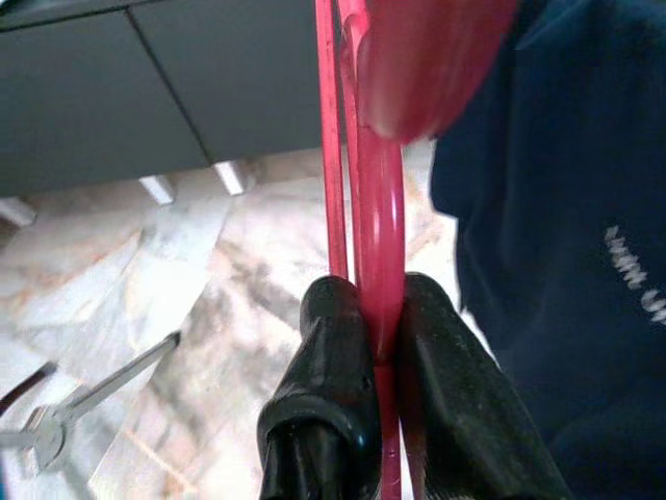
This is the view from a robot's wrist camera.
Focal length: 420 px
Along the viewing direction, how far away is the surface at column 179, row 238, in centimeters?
105.5 cm.
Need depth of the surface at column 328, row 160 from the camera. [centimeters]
12.9 cm.
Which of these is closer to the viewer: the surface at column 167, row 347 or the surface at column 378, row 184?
The surface at column 378, row 184.
